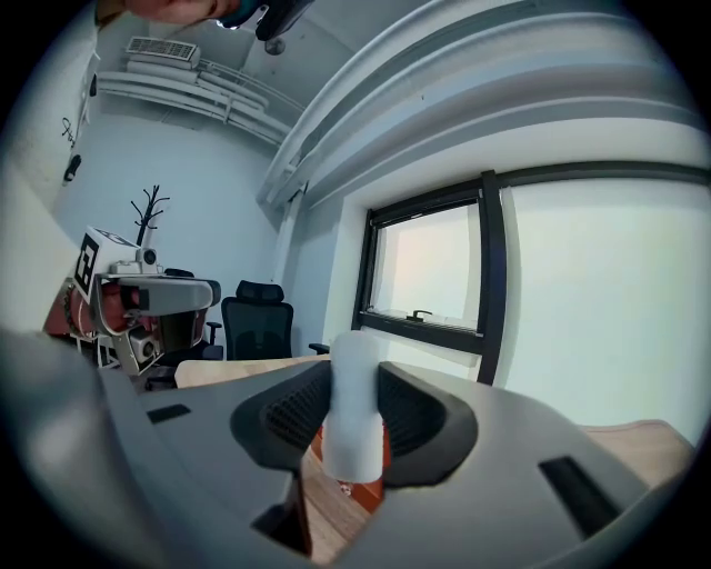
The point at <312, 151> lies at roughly 1.041 m from the camera.
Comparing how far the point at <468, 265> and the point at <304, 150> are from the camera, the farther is the point at <304, 150>.
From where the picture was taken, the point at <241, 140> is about 1.470 m away.
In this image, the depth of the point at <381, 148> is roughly 0.970 m.
